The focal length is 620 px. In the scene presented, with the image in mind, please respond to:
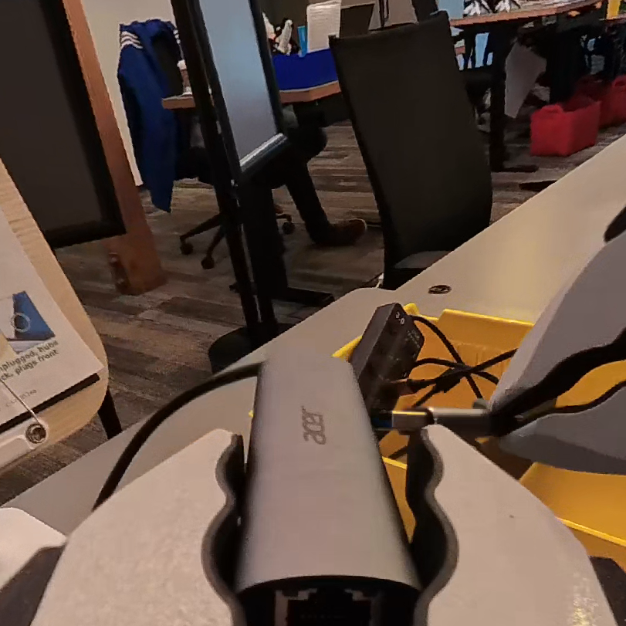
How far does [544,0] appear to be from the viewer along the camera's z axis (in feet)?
15.151

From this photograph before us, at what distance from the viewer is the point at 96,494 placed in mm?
537

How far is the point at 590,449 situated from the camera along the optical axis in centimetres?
15.3

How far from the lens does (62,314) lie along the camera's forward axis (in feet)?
1.362

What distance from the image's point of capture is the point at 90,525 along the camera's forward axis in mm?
92

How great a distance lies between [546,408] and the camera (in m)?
0.164

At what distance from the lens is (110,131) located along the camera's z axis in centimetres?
308.3

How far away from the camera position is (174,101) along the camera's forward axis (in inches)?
109.77

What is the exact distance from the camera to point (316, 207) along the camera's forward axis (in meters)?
3.484
